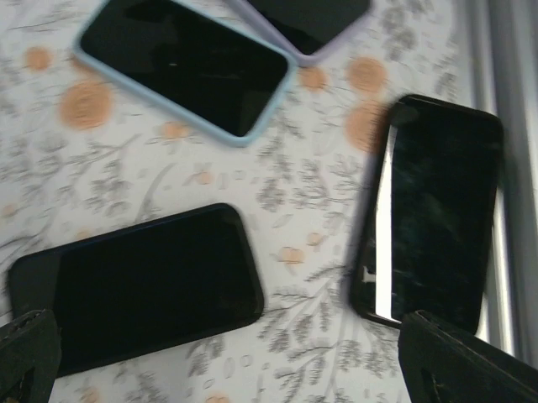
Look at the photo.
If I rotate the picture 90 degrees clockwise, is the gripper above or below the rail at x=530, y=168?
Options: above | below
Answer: above
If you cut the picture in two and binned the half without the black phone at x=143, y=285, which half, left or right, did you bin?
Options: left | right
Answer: right
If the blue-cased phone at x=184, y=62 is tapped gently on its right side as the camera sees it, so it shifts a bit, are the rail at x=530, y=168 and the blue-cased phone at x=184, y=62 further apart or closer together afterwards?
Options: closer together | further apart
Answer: further apart
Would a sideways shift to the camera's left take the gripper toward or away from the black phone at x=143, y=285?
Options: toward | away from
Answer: toward
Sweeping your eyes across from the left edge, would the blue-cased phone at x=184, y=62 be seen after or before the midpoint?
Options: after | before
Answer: before
